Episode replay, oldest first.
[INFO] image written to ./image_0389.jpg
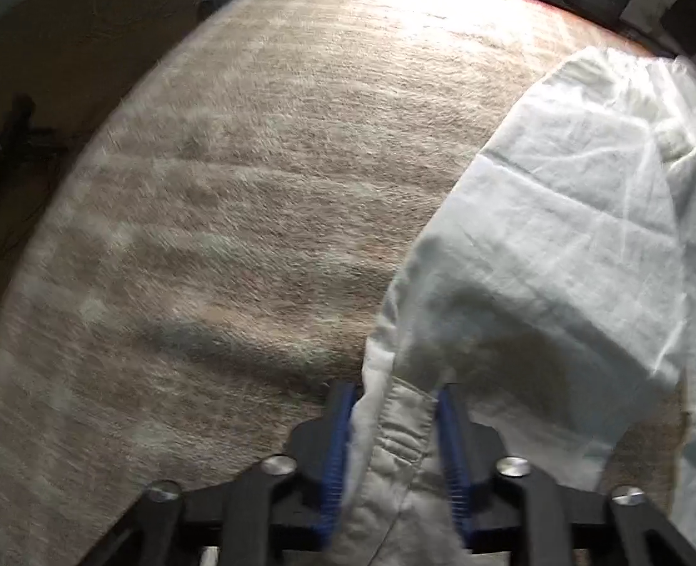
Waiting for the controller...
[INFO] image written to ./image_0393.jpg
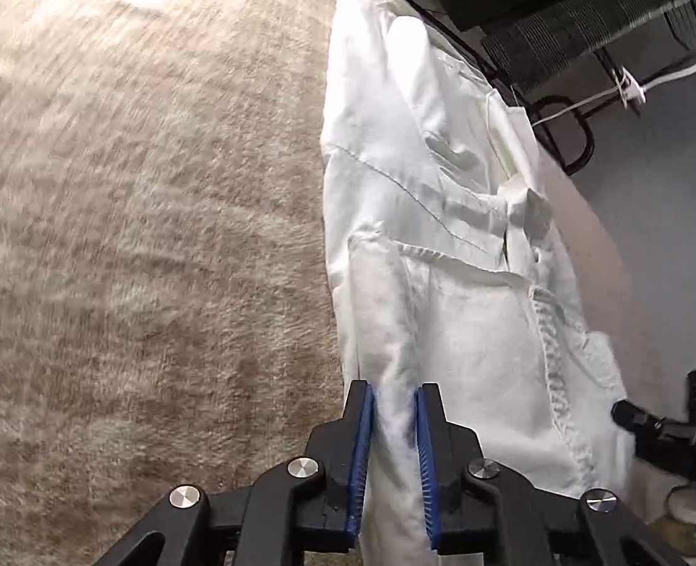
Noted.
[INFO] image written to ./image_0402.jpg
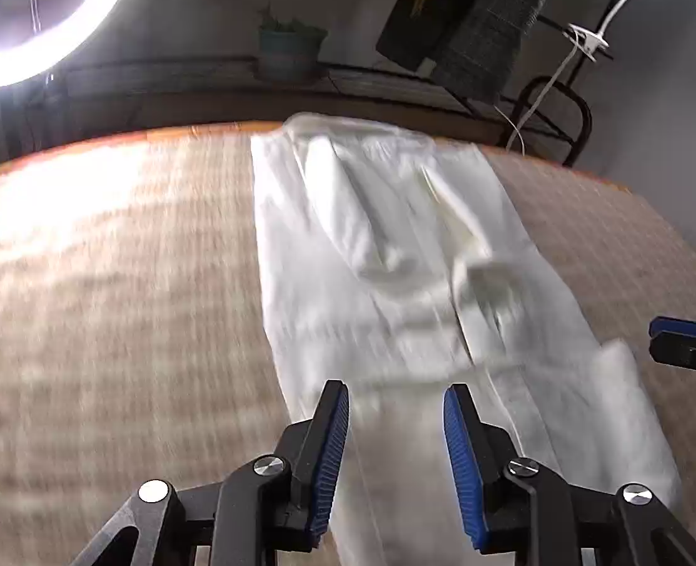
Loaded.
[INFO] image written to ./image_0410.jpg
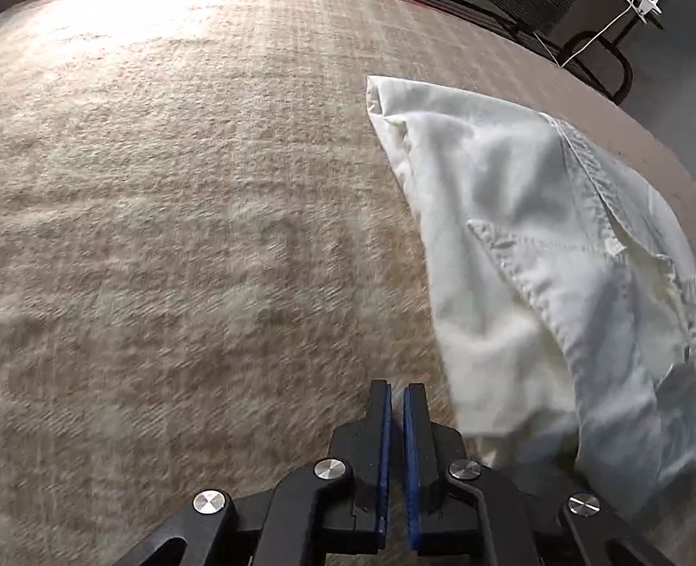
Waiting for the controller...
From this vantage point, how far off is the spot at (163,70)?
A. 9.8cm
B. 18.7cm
B
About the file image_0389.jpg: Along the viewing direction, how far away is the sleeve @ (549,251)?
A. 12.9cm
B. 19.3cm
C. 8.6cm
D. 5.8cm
A
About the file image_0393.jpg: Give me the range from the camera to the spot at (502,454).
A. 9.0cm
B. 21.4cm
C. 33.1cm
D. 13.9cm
D
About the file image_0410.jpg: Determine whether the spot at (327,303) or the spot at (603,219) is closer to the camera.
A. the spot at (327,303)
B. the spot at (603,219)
A
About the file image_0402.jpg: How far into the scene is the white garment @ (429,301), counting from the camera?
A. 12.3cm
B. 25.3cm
B
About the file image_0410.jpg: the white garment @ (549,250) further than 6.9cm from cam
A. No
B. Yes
B
